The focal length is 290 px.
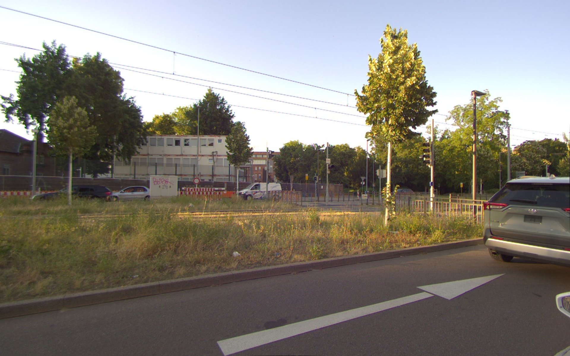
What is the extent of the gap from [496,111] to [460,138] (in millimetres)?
9040

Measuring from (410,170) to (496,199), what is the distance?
62142 mm

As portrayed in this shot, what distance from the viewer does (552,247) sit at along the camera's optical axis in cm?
440

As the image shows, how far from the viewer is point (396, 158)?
6293cm

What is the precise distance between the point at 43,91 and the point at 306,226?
112 feet

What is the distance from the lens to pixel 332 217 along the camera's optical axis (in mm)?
10094

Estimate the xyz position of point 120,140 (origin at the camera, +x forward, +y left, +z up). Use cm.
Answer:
(4010, 2286, 523)

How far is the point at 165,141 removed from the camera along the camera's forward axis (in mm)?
42824

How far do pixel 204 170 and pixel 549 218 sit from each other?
4170 centimetres

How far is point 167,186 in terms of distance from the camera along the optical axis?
25.0 metres

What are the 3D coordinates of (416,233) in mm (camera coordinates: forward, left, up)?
(7471, -3320, -1307)

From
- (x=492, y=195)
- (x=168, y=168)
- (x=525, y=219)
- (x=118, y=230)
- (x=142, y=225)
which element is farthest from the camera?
(x=168, y=168)

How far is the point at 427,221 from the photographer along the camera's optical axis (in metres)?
8.86

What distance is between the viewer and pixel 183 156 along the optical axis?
141 feet

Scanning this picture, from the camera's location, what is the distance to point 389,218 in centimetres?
953

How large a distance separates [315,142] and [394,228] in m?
63.0

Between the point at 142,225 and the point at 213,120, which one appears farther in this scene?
the point at 213,120

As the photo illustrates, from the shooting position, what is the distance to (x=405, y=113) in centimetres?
921

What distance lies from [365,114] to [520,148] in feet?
248

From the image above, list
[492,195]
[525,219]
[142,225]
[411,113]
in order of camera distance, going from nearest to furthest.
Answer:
[525,219] < [492,195] < [142,225] < [411,113]

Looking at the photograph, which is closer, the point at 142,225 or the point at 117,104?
the point at 142,225

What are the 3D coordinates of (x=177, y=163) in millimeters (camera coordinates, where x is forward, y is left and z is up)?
(42816, 16114, 2301)

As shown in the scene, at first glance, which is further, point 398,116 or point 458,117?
point 458,117
